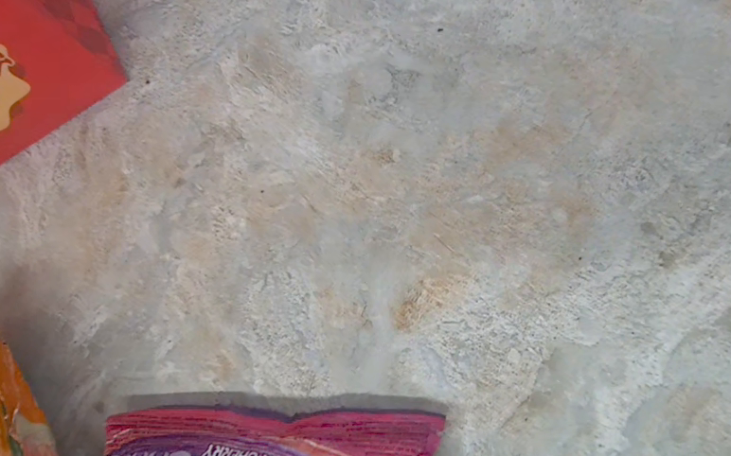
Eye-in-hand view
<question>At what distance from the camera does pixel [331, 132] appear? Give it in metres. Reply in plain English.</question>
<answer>Along the camera's viewing axis, pixel [331, 132] is 0.282 metres out.</answer>
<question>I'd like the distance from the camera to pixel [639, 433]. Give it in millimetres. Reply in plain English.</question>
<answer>Seen from the camera, pixel [639, 433] lies at a depth of 218 millimetres.</answer>
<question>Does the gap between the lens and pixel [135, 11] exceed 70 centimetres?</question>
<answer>no</answer>
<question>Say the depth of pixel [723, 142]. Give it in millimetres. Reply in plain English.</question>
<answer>The z-distance from the camera to pixel [723, 142] is 232 millimetres.</answer>
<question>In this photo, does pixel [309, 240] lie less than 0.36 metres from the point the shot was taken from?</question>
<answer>yes</answer>
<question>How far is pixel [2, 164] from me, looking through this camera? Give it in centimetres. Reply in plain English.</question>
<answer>Pixel [2, 164] has a depth from the camera of 32.7 centimetres.</answer>
